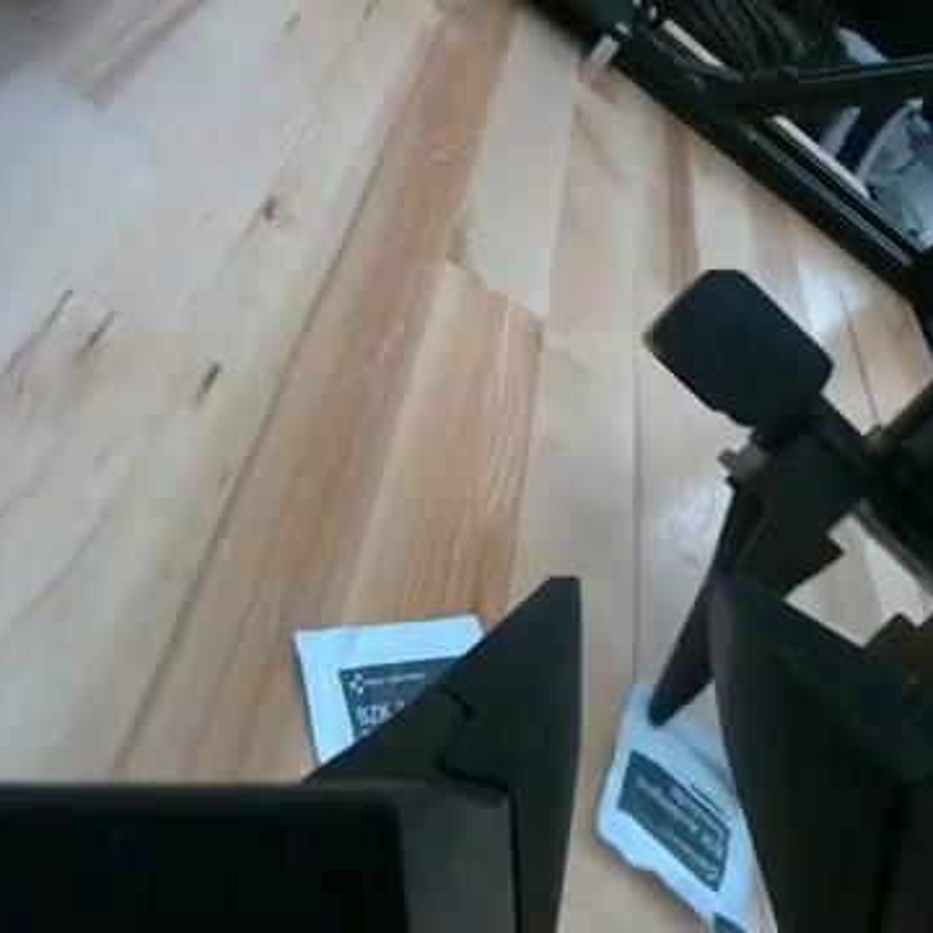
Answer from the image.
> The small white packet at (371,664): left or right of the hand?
Left.
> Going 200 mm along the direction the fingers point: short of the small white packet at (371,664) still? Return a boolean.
False
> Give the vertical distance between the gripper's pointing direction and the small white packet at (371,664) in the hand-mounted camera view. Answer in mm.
Down by 53 mm.
